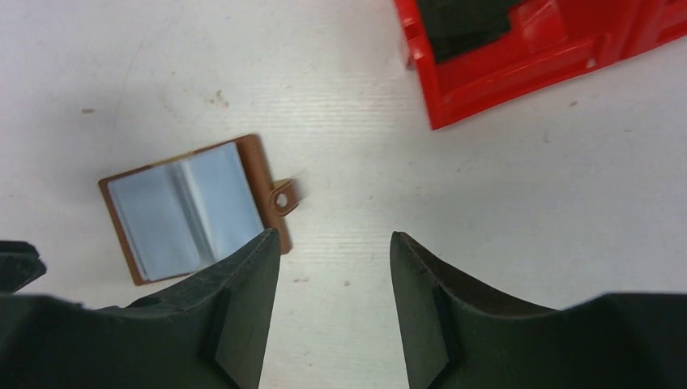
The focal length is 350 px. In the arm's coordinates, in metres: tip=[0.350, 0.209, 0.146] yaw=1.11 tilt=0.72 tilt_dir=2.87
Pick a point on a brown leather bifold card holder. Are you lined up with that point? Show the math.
Brown leather bifold card holder: pixel (194, 203)
Where the gripper would land if lowered vertically: (363, 188)
Gap right in the image ≈ -0.147 m
Gap up in the image ≈ -0.017 m
Image right, in the arm's axes = (cos(yaw), sin(yaw)) = (cos(1.11), sin(1.11)) = (0.445, 0.896)
Image up, in the arm's axes = (-sin(yaw), cos(yaw)) = (-0.896, 0.445)
Move = gap right × image right + gap up × image up = -0.147 × (0.445, 0.896) + (-0.017) × (-0.896, 0.445) = (-0.050, -0.139) m
New position = tip + move = (0.350, 0.209) + (-0.050, -0.139) = (0.300, 0.070) m
Distance to move = √((-0.050)² + (-0.139)²) = 0.148 m
Lined up (within 0.02 m)? 0.148 ≥ 0.02, so no
